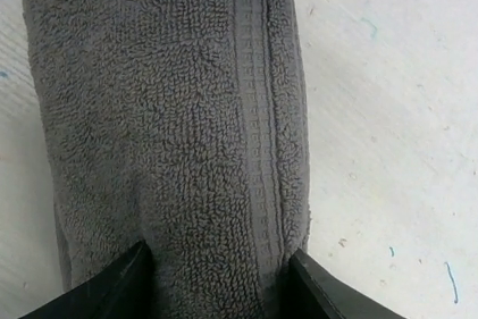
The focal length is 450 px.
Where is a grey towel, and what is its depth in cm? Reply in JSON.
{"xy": [167, 66], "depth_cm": 12.8}
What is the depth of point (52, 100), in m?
0.145
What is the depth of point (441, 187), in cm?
25.6
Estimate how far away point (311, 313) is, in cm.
9.9
